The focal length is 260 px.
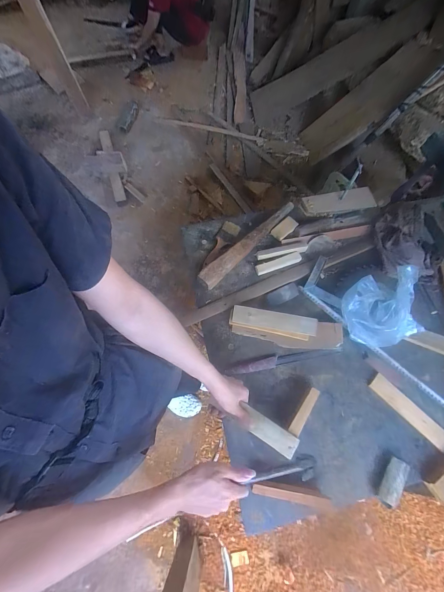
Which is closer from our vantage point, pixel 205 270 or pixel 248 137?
pixel 205 270

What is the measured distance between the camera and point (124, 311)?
39.2 cm

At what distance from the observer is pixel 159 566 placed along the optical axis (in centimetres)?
112.3

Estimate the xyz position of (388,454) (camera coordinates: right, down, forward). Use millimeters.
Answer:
(415, 393, 645)

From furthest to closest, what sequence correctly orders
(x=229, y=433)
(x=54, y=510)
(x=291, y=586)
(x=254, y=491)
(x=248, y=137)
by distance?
(x=248, y=137), (x=291, y=586), (x=229, y=433), (x=254, y=491), (x=54, y=510)

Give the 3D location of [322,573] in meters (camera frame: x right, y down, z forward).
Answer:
(0.434, 1.191, 1.112)

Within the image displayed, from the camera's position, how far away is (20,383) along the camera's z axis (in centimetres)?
28.5

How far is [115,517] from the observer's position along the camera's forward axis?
37.4 centimetres

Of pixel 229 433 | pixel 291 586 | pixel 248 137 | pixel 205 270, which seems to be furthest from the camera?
pixel 248 137

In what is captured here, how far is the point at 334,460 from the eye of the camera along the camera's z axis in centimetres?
64.1

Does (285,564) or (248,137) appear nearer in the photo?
(285,564)

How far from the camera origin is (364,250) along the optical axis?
32.89 inches

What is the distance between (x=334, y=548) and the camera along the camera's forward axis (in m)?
1.146

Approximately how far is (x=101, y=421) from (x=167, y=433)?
1.022m

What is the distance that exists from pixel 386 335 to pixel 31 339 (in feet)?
2.417

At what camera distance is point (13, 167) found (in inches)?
8.36

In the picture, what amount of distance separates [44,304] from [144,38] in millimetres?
2593

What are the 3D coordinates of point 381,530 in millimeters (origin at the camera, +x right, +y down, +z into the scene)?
(719, 1058, 1170)

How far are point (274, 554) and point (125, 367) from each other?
1.279m

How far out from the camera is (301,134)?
202.8 centimetres

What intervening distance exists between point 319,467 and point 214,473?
0.323 m

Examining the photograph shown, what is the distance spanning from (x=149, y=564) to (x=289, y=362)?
117.8cm
